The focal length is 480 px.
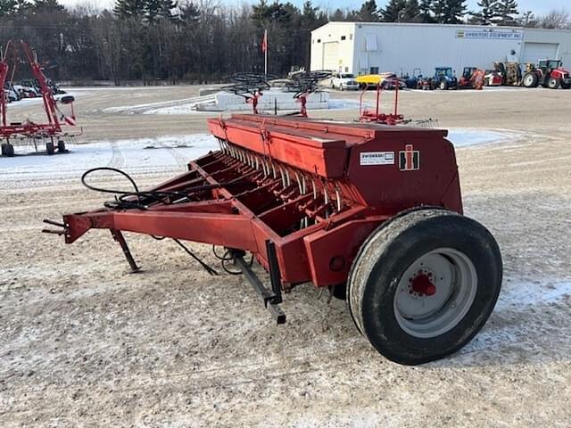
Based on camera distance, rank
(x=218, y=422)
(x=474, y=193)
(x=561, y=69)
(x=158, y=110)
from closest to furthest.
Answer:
(x=218, y=422) → (x=474, y=193) → (x=158, y=110) → (x=561, y=69)

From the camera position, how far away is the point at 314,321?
3250 millimetres

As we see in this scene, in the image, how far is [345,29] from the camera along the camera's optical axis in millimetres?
51125

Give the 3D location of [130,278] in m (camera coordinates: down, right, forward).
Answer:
(0.54, -1.29, 3.97)

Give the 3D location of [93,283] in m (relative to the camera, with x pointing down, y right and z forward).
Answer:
(0.56, -1.56, 3.87)

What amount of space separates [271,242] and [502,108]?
78.1 feet

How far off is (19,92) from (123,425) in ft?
117

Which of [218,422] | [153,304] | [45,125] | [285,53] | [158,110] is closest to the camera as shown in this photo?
[218,422]

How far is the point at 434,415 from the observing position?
2.38m

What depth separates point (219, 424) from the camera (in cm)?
232

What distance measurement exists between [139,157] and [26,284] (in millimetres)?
6494

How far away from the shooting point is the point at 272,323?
10.6 feet

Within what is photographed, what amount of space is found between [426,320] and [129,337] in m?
1.88

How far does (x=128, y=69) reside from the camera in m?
63.2

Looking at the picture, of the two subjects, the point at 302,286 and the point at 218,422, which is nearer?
the point at 218,422

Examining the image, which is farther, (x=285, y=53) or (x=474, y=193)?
(x=285, y=53)

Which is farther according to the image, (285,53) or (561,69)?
(285,53)

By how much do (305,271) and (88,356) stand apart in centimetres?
141

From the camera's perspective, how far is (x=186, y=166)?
350 inches

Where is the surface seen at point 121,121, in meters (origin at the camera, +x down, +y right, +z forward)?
(-3.57, -6.32, 18.41)

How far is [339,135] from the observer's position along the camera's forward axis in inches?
122

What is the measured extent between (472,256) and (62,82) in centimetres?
6444

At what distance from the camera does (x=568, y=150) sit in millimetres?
10586
